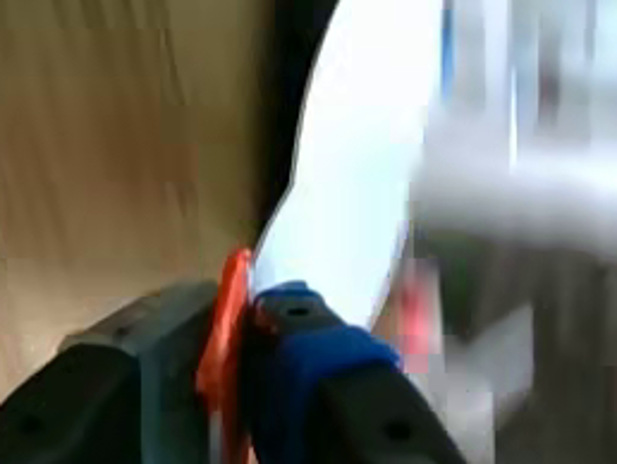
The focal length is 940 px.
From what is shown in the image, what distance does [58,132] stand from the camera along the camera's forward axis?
0.15 metres

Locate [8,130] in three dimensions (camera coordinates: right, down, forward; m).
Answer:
(-0.049, -0.016, 0.154)

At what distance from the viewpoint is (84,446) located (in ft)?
0.26

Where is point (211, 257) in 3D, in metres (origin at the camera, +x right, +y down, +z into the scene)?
(-0.016, 0.004, 0.160)

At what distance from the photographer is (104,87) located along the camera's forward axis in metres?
0.14

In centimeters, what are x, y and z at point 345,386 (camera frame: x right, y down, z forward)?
(0.4, 1.5, 9.1)

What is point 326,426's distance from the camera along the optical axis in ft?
0.29

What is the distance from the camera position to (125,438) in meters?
0.09

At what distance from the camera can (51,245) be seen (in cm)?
16.9

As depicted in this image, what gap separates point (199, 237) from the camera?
0.517 ft

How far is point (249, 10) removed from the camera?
13.1cm

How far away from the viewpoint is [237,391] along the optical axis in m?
0.11
